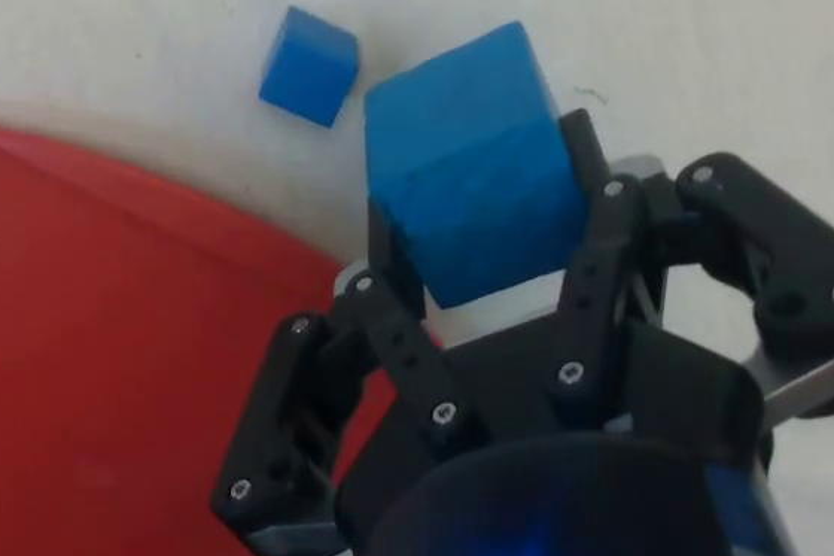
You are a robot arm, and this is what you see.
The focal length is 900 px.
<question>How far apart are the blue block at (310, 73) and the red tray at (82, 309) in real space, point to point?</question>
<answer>It comes to 7 in.</answer>
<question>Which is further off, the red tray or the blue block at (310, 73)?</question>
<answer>Looks like the red tray.</answer>
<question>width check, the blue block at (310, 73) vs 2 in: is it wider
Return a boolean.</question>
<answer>false</answer>
